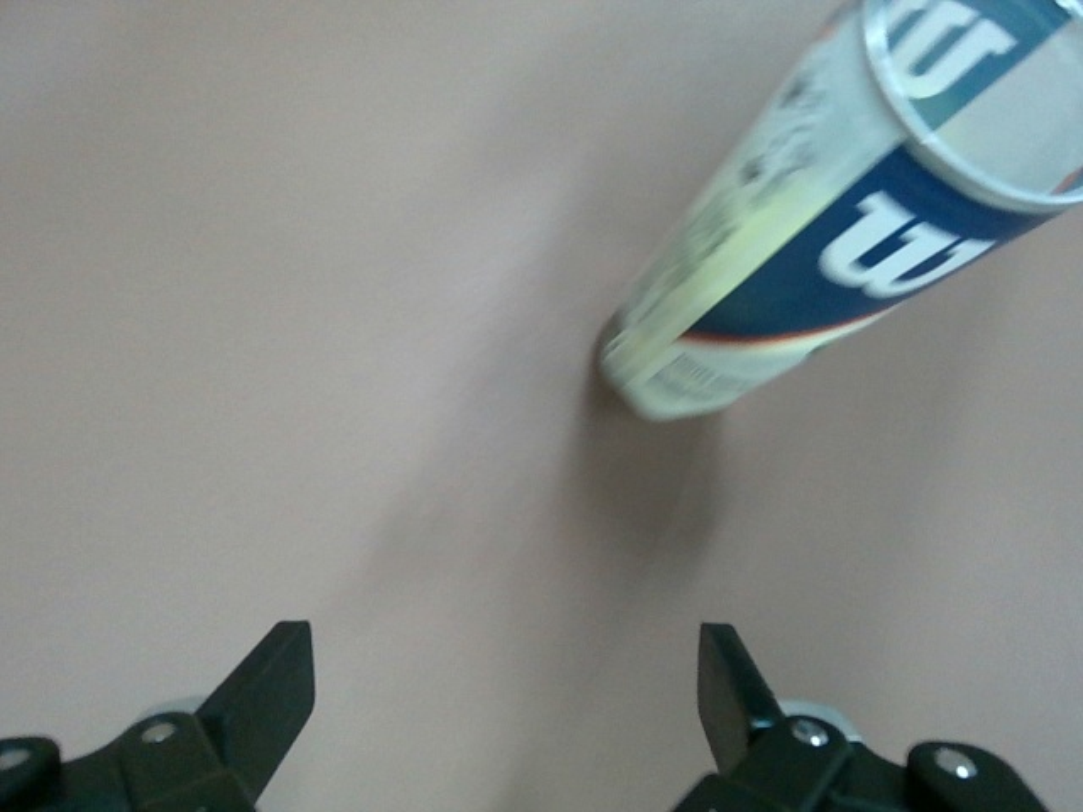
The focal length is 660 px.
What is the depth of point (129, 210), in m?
0.299
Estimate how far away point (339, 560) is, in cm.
28.1
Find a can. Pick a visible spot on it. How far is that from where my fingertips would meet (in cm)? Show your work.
Where the fingertips would meet: at (505, 661), depth ≈ 16.4 cm
Can: at (813, 237), depth ≈ 19.3 cm
Forward = object depth − fingertip depth = 19.3 − 16.4 = 2.9 cm
Right of the fingertips ≈ 8.9 cm
Down from the fingertips ≈ -11.4 cm
Total distance = √(forward² + right² + down²) = √(2.9² + 8.9² + (-11.4)²) = 14.8 cm
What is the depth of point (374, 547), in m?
0.286
